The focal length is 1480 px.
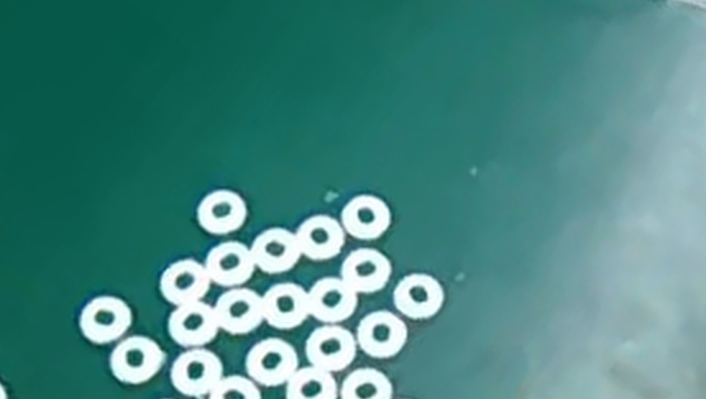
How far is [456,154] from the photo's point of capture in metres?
0.343

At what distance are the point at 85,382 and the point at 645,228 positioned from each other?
0.421 feet

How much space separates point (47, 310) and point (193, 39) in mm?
77

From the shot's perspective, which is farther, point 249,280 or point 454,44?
point 454,44

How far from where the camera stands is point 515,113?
1.149 feet

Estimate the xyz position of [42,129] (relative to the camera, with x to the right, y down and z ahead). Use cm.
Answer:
(-7.2, -1.6, 34.9)

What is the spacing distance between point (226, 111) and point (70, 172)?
38mm

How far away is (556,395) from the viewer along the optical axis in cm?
31.4

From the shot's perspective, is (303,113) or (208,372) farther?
(303,113)

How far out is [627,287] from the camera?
1.072 feet

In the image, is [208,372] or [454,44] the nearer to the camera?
[208,372]

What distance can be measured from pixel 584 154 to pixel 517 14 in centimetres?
4.2

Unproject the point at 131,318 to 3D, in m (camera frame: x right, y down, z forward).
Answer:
(-0.048, 0.026, 0.323)

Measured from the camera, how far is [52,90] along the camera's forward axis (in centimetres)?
35.4

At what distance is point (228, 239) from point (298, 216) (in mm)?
16

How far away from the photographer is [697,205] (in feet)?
1.103

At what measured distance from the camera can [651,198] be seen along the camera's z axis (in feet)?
1.109

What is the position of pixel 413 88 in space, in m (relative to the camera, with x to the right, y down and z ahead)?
(0.014, -0.026, 0.352)

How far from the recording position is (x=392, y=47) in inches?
14.09

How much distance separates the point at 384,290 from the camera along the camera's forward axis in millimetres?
324

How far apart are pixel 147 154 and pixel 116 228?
0.020 metres
